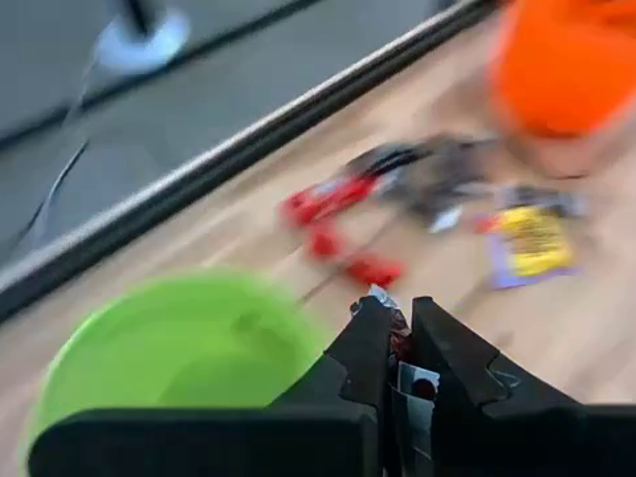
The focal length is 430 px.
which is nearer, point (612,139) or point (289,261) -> point (289,261)
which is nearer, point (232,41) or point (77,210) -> point (77,210)
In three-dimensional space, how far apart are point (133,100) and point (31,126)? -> 0.34 m
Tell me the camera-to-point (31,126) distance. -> 1.55 m
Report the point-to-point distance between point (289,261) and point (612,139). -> 0.39 m
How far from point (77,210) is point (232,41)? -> 0.89 m
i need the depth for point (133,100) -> 1.61 m
